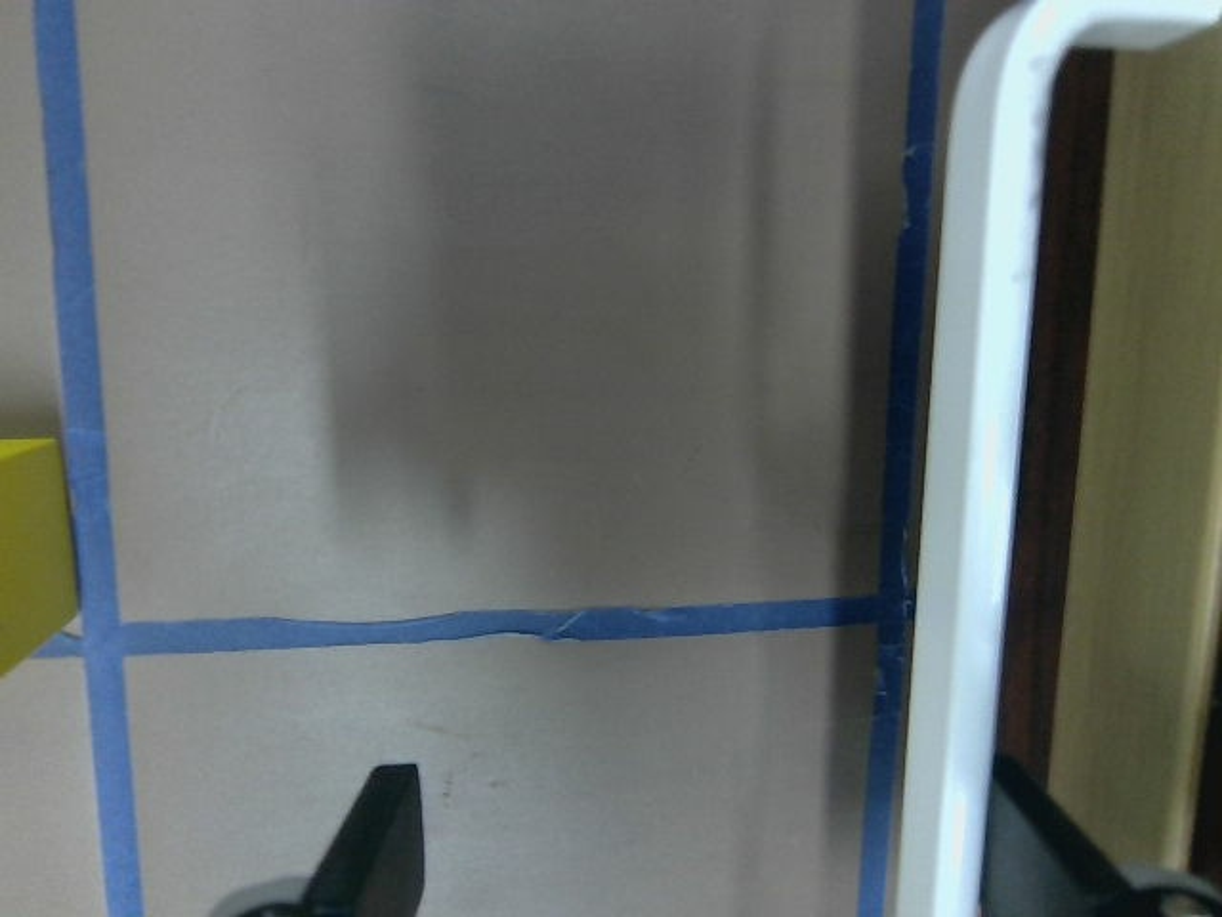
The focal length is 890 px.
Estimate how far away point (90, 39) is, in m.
0.229
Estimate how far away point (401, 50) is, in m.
0.243
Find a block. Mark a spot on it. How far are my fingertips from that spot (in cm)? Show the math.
Where the fingertips would meet: pixel (684, 779), depth ≈ 16.0 cm
Block: pixel (35, 535), depth ≈ 22.7 cm
Ahead = object depth − fingertip depth = 22.7 − 16.0 = 6.7 cm
Right of the fingertips ≈ -16.2 cm
Down from the fingertips ≈ -3.9 cm
Total distance = √(ahead² + right² + down²) = √(6.7² + (-16.2)² + (-3.9)²) = 18.0 cm
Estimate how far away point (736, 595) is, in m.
0.287
